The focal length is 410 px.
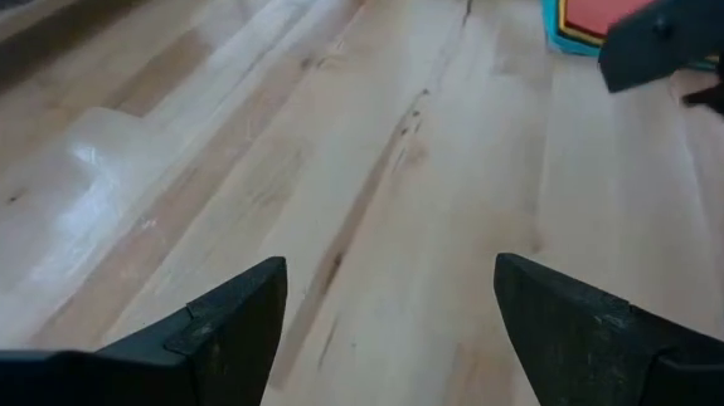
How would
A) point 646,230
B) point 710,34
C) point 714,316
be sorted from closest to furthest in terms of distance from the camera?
1. point 710,34
2. point 714,316
3. point 646,230

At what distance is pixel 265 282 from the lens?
0.086 m

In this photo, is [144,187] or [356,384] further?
[144,187]

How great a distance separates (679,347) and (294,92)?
11.10 inches

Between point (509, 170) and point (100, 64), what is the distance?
327mm

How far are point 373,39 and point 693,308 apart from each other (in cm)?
28.8

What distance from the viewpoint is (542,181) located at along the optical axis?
24.8 centimetres

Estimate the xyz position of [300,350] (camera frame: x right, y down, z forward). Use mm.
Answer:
(-28, 66, 182)

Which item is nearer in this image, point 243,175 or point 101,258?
point 101,258

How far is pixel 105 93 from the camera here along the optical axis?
300 millimetres

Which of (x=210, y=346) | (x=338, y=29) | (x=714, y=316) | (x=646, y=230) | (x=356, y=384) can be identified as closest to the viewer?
(x=210, y=346)

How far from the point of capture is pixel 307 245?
21.7 cm

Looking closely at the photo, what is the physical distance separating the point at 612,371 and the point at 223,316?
2.52 inches

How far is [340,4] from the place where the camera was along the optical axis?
393 mm

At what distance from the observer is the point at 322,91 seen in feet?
0.996

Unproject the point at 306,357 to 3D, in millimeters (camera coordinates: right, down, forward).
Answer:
(-25, 69, 180)

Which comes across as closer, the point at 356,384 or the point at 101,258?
the point at 356,384

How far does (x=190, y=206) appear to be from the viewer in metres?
0.232

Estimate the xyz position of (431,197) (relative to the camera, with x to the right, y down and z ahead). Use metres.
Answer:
(0.040, -0.003, 0.239)

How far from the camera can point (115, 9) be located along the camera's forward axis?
387mm

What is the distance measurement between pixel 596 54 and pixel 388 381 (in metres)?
0.311

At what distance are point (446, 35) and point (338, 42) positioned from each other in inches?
3.74

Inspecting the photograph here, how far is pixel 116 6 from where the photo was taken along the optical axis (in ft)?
1.275
